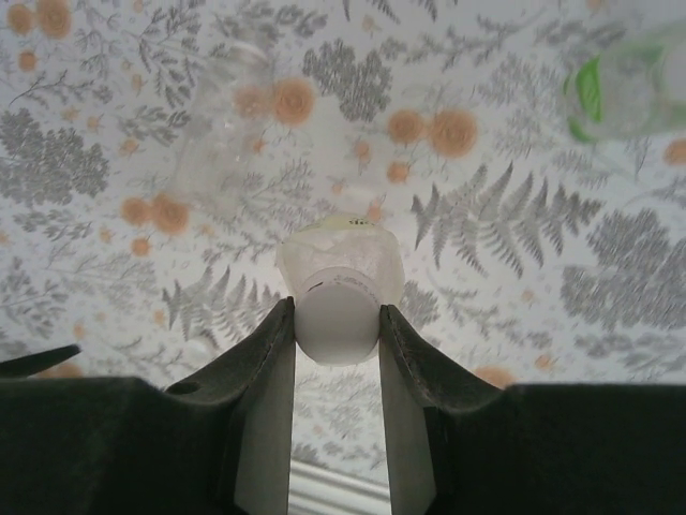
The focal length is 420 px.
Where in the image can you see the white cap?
[337,322]

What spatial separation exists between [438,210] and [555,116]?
12.0 cm

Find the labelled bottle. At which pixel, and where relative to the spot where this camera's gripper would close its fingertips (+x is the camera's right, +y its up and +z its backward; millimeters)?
(343, 256), offset (1, 19, -18)

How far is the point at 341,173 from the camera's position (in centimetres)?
39.0

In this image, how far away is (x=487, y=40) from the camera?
33.9 cm

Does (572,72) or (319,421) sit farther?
(319,421)

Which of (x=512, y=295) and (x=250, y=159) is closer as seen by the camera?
(x=512, y=295)

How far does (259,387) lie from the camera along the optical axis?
7.6 centimetres

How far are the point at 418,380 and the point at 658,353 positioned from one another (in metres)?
0.393

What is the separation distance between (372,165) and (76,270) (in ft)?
1.194

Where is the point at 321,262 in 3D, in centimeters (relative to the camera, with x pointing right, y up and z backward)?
(-1.0, -0.3, -16.9)

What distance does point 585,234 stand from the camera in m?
0.356

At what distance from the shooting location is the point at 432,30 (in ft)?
1.135

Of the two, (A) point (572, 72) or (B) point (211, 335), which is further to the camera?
(B) point (211, 335)

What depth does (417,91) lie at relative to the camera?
35.9cm

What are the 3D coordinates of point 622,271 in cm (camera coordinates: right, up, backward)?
(23.7, -1.4, -35.7)

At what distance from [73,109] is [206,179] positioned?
0.164 meters

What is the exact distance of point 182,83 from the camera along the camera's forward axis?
403 mm

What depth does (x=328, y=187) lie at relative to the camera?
0.396m
